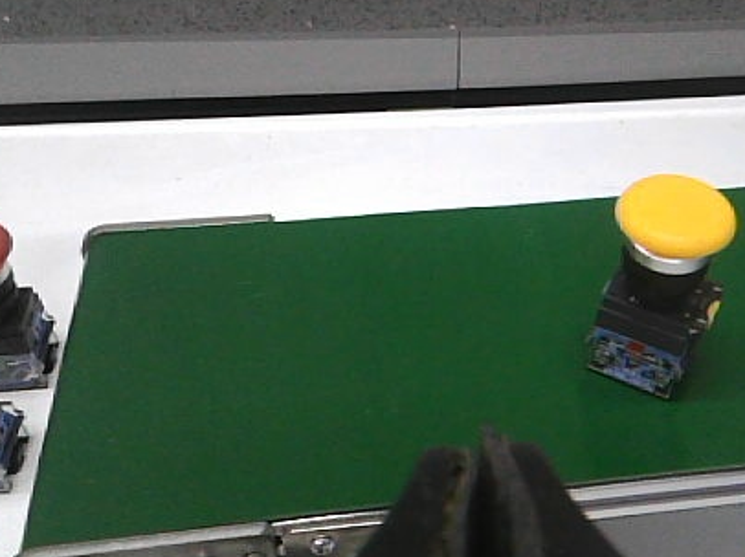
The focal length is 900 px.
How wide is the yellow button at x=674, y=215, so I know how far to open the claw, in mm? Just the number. 37
